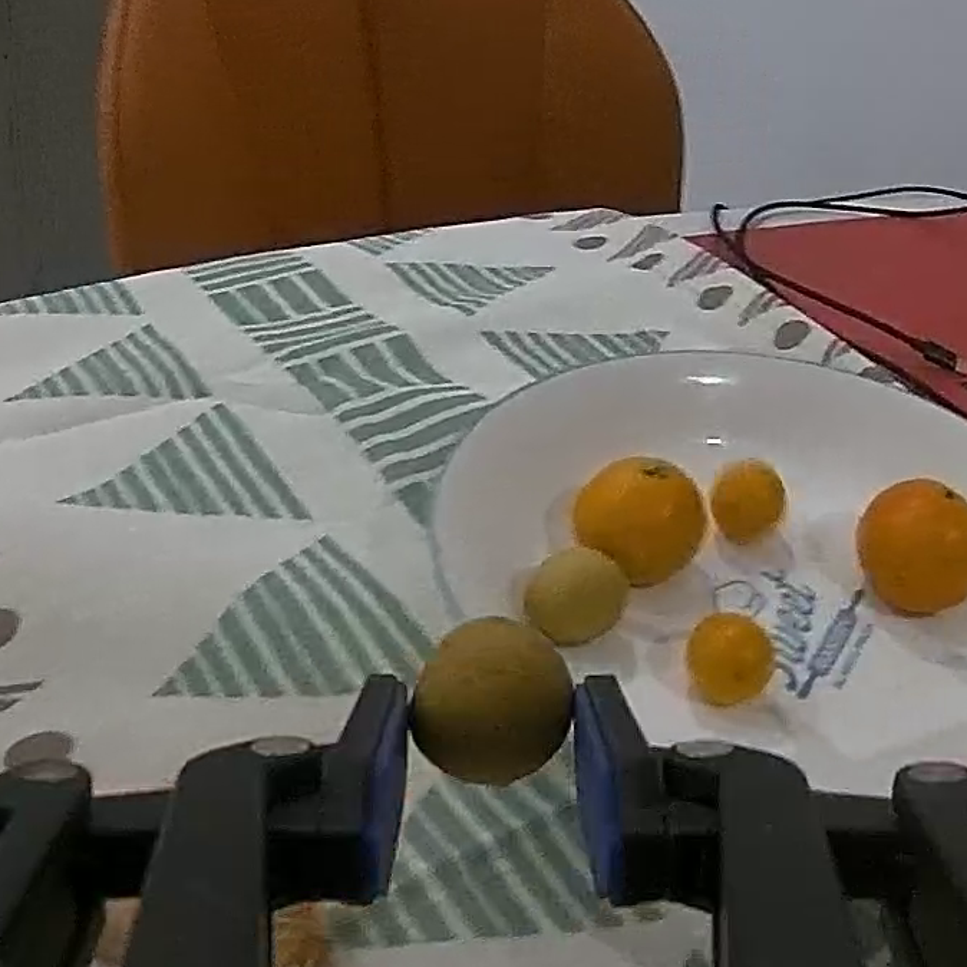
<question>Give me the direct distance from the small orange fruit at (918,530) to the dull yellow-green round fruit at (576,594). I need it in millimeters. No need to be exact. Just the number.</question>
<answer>106</answer>
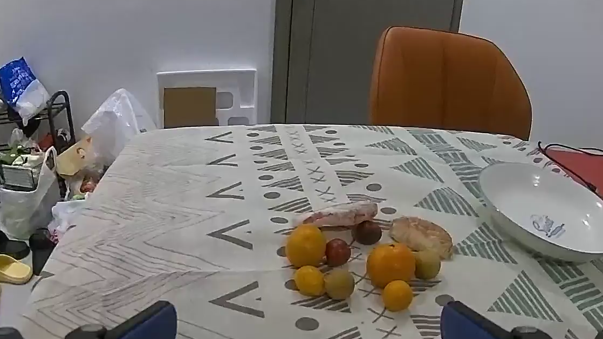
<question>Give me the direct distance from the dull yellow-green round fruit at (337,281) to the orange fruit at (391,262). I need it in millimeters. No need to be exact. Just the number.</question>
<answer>50</answer>
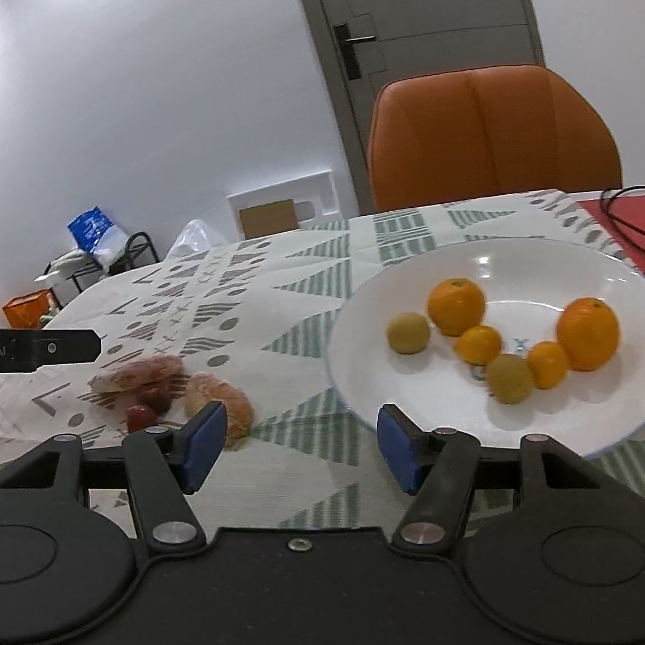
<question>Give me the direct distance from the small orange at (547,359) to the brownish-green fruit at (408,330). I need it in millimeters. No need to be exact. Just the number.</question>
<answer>89</answer>
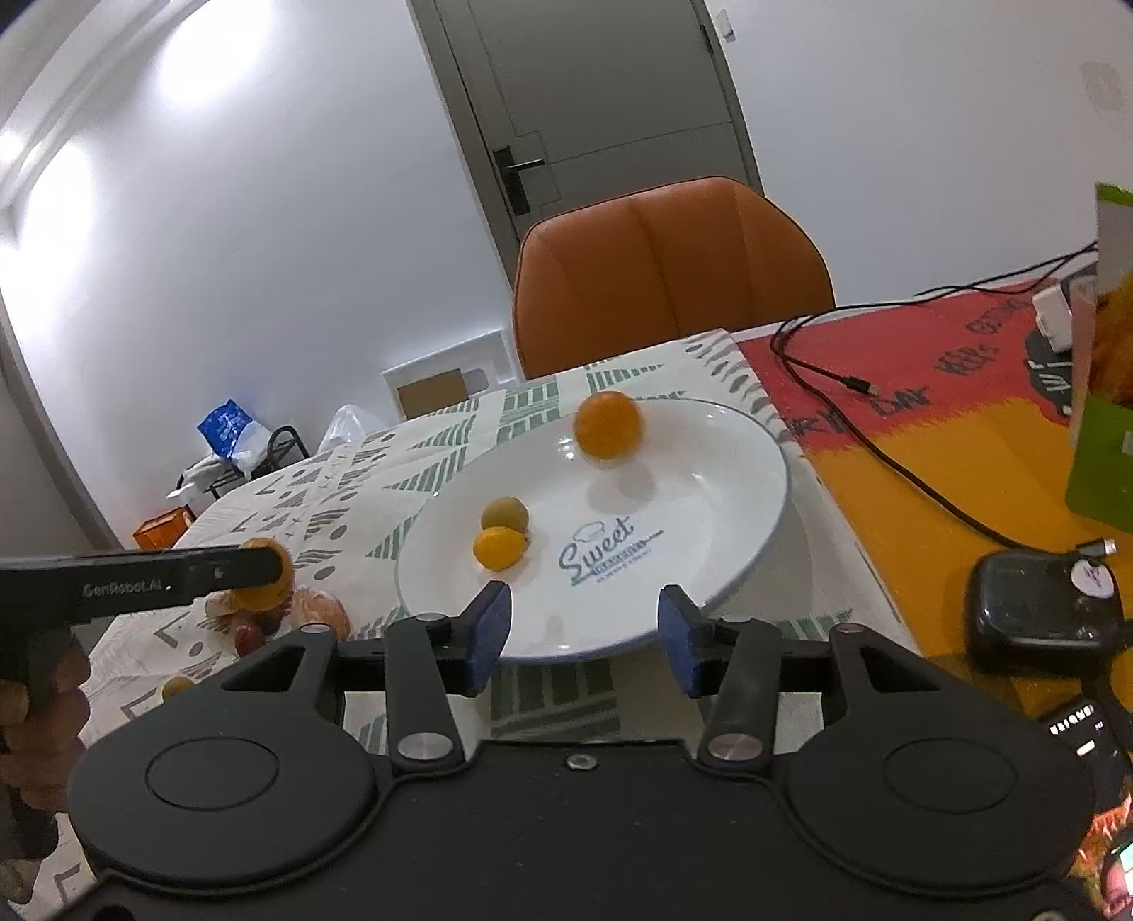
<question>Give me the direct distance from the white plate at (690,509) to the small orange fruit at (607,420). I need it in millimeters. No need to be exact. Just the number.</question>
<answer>74</answer>
